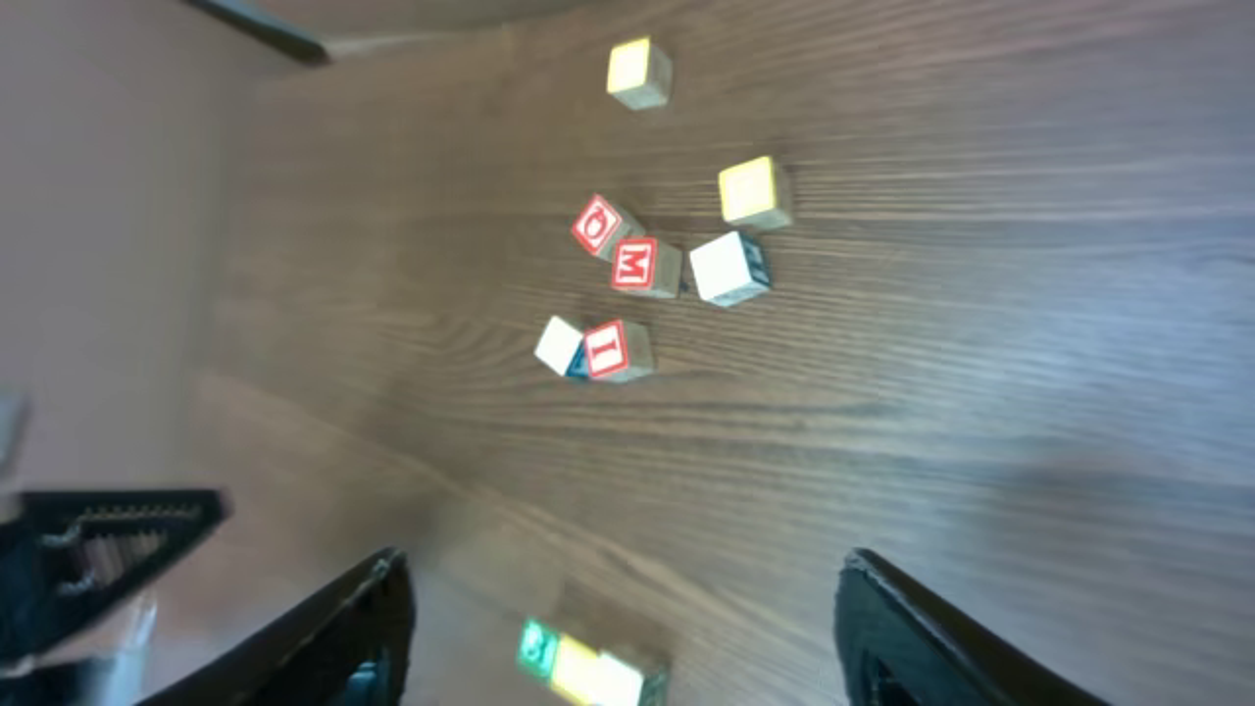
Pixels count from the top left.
Question: Which way, left or right in the image, would the green block located at (538, 640) be shoved if the whitish block located at (730, 265) were pushed straight into it?
Answer: left

Question: If the whitish block located at (730, 265) and the green block located at (538, 640) are sorted by x with reverse=False, which ends up last, the whitish block located at (730, 265) or the green block located at (538, 640)?
Answer: the whitish block

Question: Reading the image line by line, starting at the top like a page of text, which of the green block located at (538, 640) or the yellow block located at (748, 179) comes later?
Answer: the green block

